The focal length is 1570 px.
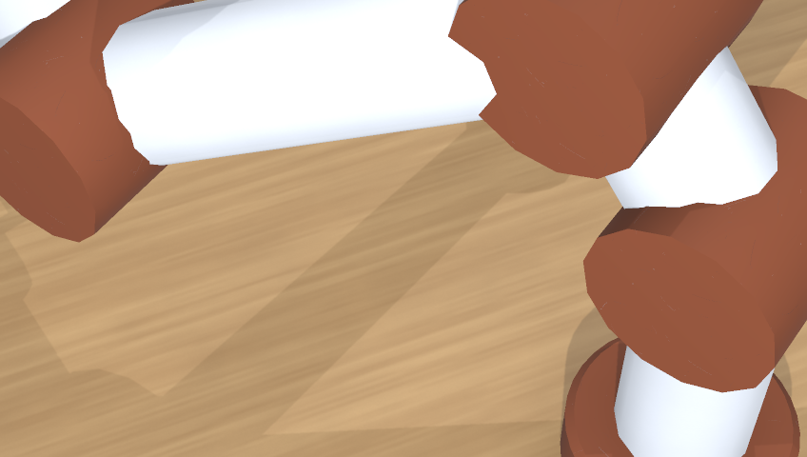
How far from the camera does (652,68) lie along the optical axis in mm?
534

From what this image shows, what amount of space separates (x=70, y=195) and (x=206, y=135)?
0.062m

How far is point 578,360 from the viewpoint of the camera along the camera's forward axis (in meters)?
0.794

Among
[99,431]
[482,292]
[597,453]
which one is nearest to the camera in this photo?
[597,453]

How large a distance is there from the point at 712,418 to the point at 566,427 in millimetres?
85

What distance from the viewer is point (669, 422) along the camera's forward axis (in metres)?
0.681

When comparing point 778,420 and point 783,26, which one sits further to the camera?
point 783,26

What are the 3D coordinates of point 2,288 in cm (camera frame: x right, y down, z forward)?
(-20.9, 3.2, 82.0)

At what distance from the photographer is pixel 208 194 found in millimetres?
859

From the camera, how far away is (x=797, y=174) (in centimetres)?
59.3

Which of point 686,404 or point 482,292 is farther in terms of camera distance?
point 482,292

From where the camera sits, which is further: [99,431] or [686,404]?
[99,431]

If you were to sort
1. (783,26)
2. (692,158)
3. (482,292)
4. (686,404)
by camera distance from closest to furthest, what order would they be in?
(692,158) < (686,404) < (482,292) < (783,26)

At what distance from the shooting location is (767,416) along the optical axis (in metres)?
0.733

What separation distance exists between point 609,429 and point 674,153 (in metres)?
0.197

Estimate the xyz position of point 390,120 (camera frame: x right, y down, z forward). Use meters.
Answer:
(-0.005, -0.041, 0.602)

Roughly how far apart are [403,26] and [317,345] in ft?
0.856

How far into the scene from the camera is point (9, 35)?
2.156ft

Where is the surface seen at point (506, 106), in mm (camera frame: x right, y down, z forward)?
(38, -45, 579)

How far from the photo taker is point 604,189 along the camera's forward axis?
86.2cm

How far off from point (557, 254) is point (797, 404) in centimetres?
14.6

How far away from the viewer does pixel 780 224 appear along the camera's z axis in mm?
582

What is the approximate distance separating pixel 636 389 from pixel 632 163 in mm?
162
